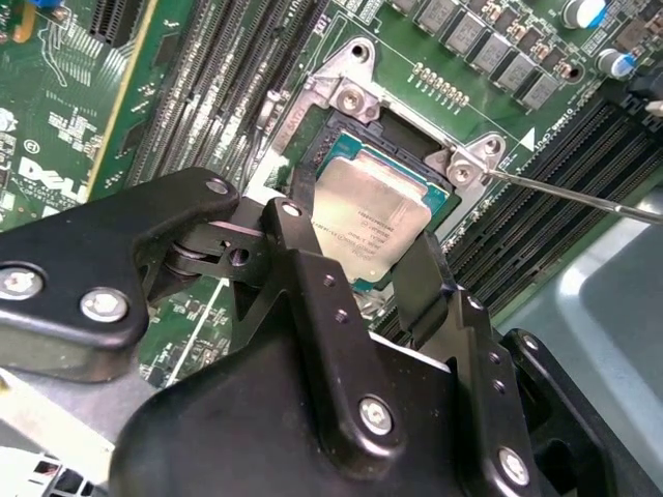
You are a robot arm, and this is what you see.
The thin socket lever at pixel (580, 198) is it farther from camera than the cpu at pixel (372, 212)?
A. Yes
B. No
B
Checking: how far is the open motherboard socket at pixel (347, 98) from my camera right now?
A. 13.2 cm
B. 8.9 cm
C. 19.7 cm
A
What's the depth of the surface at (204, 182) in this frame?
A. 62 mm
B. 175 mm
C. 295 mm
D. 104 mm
D
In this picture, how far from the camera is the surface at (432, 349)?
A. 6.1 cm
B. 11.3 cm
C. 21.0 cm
B
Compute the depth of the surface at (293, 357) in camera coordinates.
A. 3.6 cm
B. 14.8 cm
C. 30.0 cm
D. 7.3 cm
D
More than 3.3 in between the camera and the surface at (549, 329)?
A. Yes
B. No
A
